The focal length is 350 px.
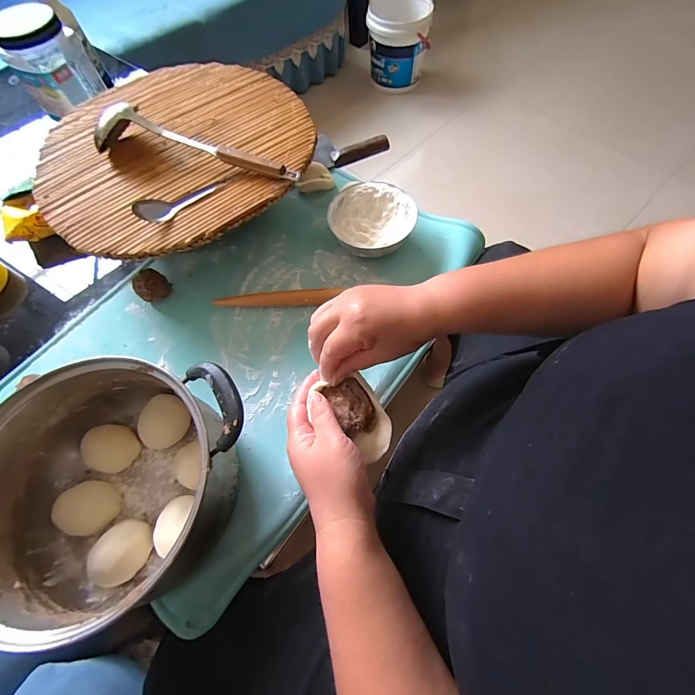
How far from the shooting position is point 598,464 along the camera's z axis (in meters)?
0.167

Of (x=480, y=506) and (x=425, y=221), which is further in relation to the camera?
(x=425, y=221)

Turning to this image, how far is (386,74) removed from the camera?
1.545 m

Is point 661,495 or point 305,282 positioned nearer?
point 661,495

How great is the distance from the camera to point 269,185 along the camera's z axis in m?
0.511

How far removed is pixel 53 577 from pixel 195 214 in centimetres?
47.7

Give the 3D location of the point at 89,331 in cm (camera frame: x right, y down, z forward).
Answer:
(-42.9, -2.7, 57.8)

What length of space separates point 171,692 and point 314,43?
6.667 feet

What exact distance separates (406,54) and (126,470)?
1831 millimetres

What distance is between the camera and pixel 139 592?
30.0 centimetres

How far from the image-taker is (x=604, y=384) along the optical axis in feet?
0.618

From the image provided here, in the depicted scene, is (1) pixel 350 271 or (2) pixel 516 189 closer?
(1) pixel 350 271

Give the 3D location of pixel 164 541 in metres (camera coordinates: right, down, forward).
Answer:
(-0.209, 0.222, 0.397)

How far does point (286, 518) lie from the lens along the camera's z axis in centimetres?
44.6

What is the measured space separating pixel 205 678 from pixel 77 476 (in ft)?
0.979

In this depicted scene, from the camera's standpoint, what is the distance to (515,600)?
0.513ft

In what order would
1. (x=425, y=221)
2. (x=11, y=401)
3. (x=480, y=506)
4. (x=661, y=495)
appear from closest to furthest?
(x=661, y=495) → (x=480, y=506) → (x=11, y=401) → (x=425, y=221)

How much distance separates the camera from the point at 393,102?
1.663 meters

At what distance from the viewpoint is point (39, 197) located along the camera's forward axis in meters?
0.544

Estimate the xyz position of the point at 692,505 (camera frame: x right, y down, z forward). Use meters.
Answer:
(0.138, 0.063, 0.139)

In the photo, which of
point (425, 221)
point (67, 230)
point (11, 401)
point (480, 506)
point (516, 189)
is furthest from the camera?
point (516, 189)

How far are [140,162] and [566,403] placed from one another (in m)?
0.673

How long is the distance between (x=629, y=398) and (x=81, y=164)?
0.764 m
